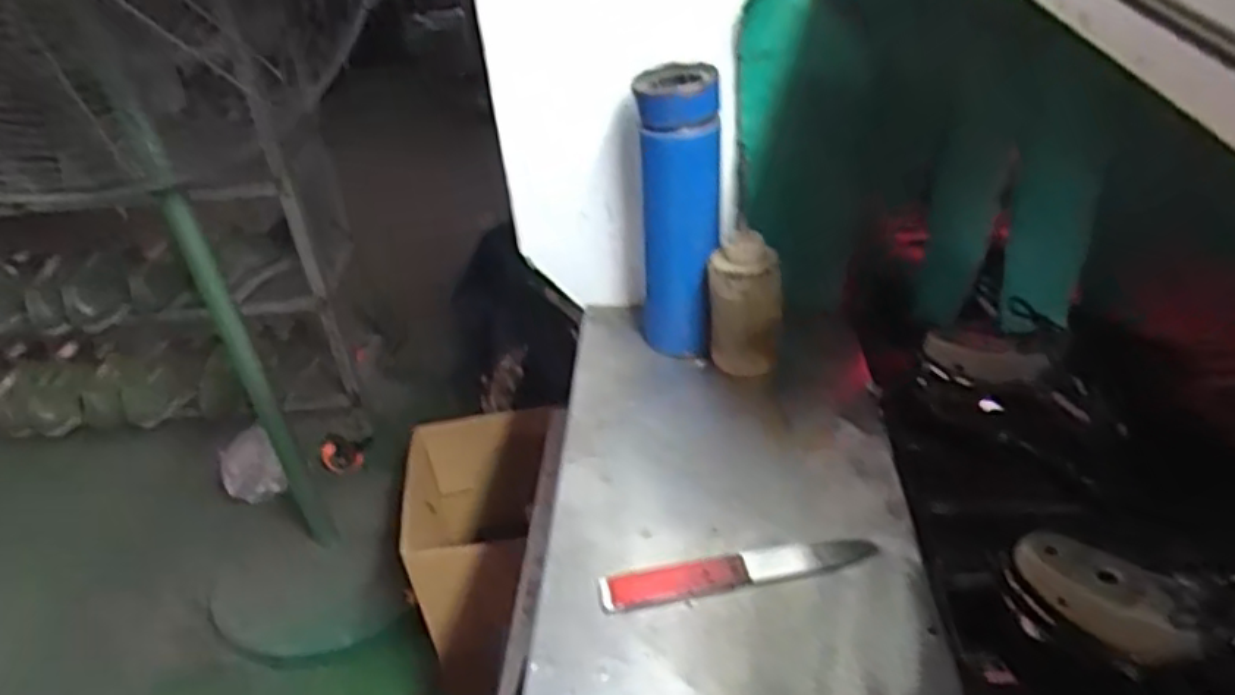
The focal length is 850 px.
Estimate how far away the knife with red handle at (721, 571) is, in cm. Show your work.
Endpoints: (599, 596), (874, 545)
True span ≈ 17.0 cm
Span in pixels = √((874 − 599)² + (596 − 545)²) = 280 px
Distance from the camera = focal length × true span / span in pixels = 850 × 17.0 / 280 = 51.6 cm
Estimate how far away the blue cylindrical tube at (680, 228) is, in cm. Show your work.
Endpoints: (675, 62), (675, 357)
True span ≈ 23.1 cm
Span in pixels = 357 − 62 = 295 px
Distance from the camera = focal length × true span / span in pixels = 850 × 23.1 / 295 = 66.6 cm
